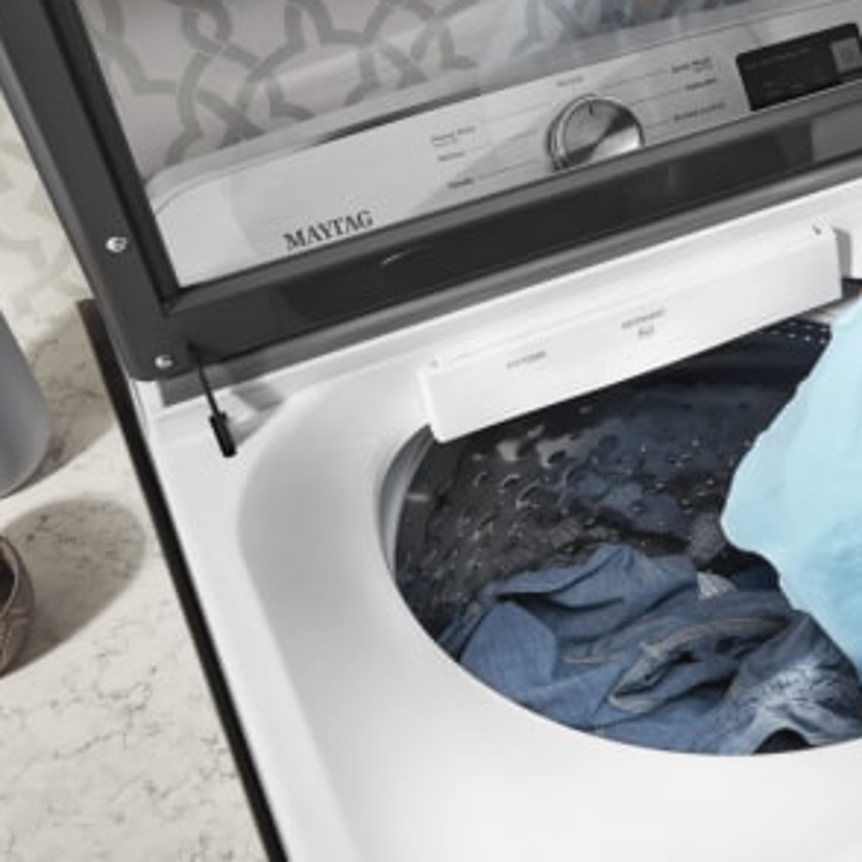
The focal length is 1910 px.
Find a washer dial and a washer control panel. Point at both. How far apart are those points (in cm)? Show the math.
Washer dial: pixel (593, 133), depth ≈ 145.8 cm
Washer control panel: pixel (520, 133), depth ≈ 144.3 cm
Difference across the image ≈ 5.5 cm
Depth difference = 145.8 - 144.3 = 1.5 cm
Straight-line distance = √(difference across the image² + depth difference²) = √(5.5² + 1.5²) = 5.7 cm
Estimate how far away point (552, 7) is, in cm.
142.1
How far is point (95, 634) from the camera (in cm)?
143.5
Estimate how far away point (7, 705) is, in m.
1.399
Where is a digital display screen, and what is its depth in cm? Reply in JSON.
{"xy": [804, 65], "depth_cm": 151.9}
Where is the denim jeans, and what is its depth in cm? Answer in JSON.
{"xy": [664, 658], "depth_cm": 149.9}
